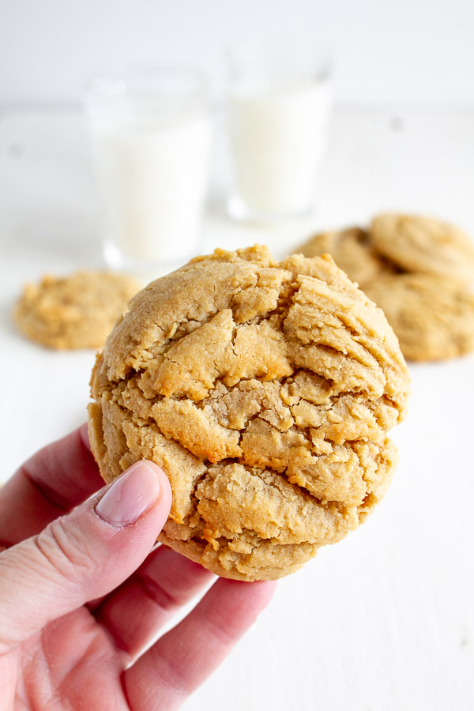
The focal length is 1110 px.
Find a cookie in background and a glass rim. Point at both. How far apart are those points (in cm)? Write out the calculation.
Cookie in background: at (73, 308), depth ≈ 68.7 cm
Glass rim: at (145, 82), depth ≈ 73.3 cm
Difference in the image plane ≈ 15.7 cm
Depth difference = 73.3 − 68.7 = 4.6 cm
Total distance = √(difference in the image plane² + depth difference²) = √(15.7² + 4.6²) = 16.4 cm
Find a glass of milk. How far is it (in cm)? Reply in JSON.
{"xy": [150, 164], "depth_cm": 69.9}
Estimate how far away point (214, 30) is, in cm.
88.4
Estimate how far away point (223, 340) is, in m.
0.444
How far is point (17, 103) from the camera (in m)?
0.938
